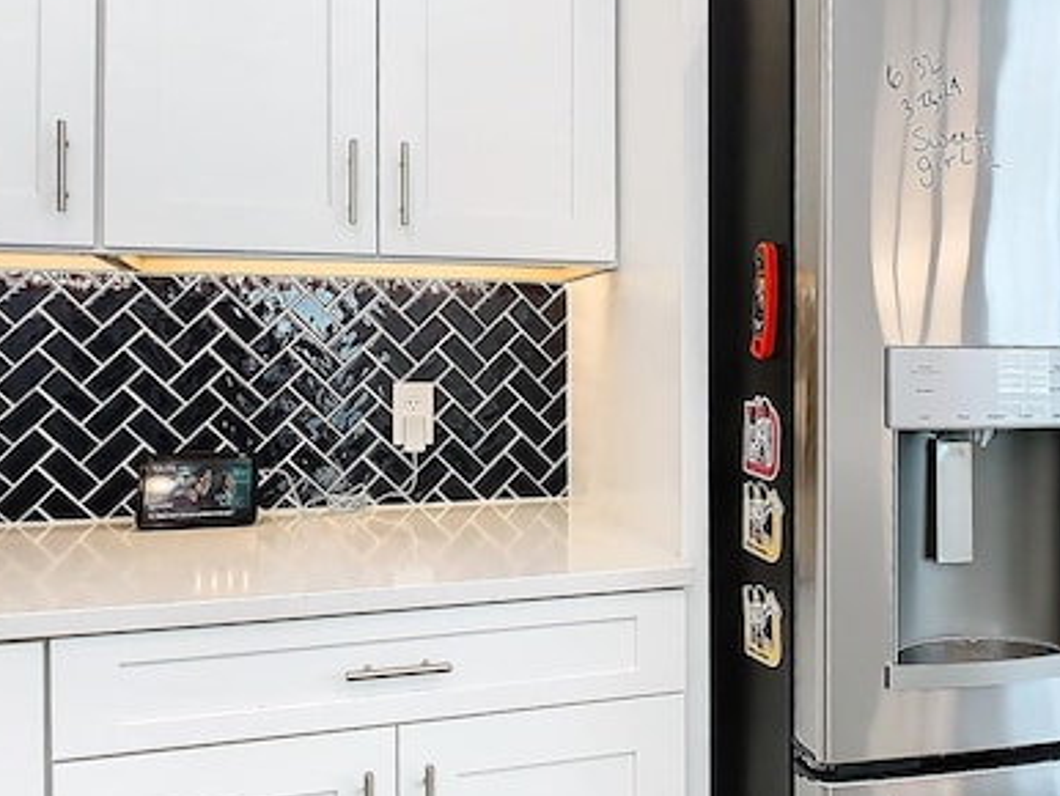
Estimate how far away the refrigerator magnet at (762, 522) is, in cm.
149.6
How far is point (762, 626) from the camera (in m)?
1.52
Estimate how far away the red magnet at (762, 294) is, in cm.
148.4
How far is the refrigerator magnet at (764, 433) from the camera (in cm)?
150.2
